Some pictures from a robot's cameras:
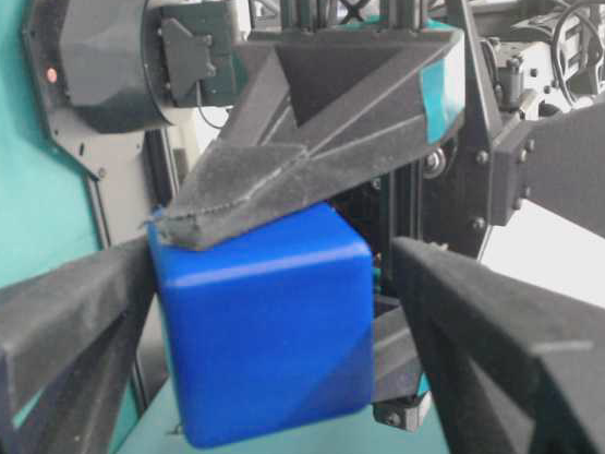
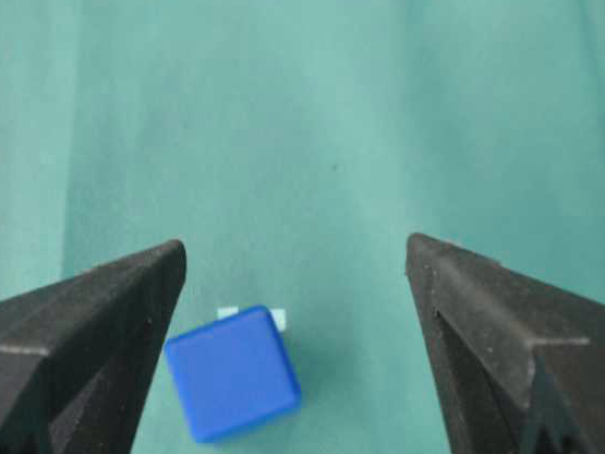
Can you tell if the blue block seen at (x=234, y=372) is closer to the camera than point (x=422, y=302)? No.
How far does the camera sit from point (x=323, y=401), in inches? 11.4 in.
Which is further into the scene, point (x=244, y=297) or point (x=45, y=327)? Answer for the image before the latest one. Point (x=244, y=297).
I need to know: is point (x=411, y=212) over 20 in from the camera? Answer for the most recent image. No.
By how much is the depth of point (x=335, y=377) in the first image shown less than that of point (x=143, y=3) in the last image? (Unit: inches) 7.9 in.
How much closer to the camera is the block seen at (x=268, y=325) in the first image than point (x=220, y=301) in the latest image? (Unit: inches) 6.7 in.
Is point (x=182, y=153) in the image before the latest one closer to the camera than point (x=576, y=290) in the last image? No.
